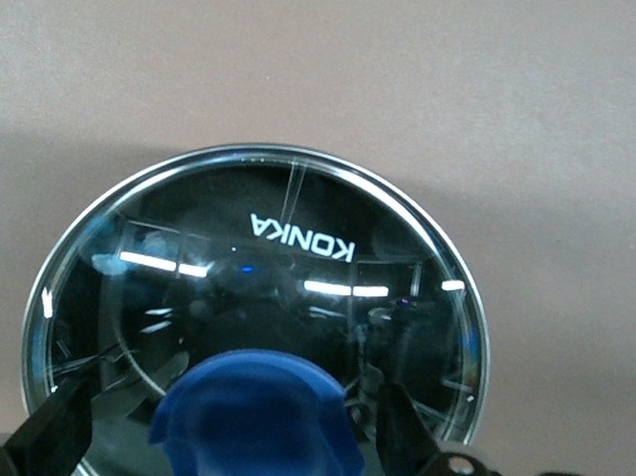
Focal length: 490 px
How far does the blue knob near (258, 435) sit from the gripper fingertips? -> It's 3cm.
